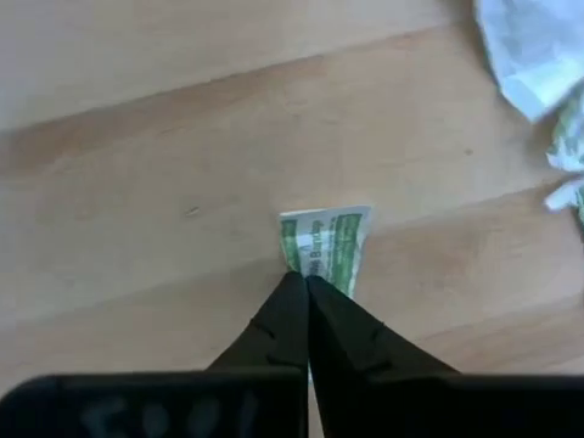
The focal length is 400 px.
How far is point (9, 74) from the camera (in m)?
0.085
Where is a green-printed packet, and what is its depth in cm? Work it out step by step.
Position in the image: (324, 232)
Edges: (281, 232), (360, 252)
Span in pixels = √((360 - 281)² + (252 - 232)²) = 81 px
True span ≈ 2.4 cm
Depth = focal length · true span / span in pixels = 400 · 2.4 / 81 = 11.9 cm
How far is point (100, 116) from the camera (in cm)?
9.0
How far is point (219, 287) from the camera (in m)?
0.109
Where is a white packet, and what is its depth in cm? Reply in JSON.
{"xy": [545, 56], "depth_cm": 9.8}
